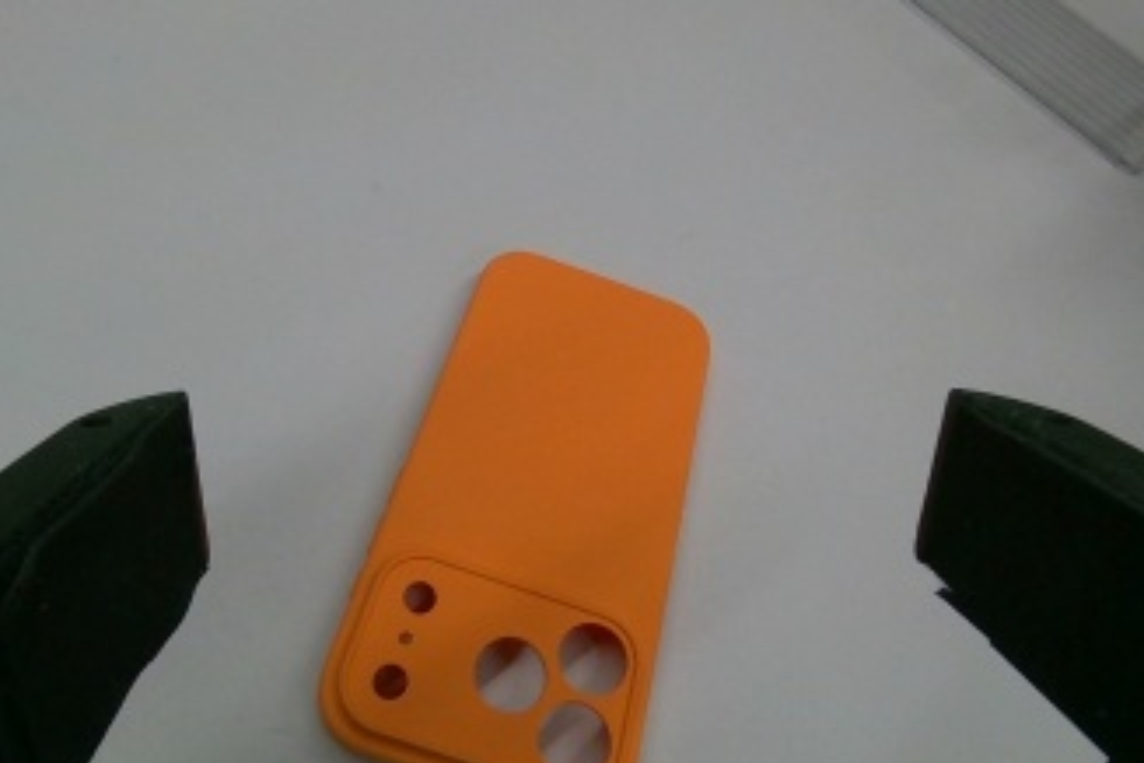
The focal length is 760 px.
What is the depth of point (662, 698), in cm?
19.0
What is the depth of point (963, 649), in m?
0.212
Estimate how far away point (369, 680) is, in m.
0.166
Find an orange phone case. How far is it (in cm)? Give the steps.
Pixel: (554, 474)
Opposite edges: (394, 487), (669, 579)
Span in pixels = √((669 - 394)² + (579 - 487)²) = 290 px
Actual span ≈ 7.4 cm
Depth = focal length × actual span / span in pixels = 760 × 7.4 / 290 = 19.4 cm
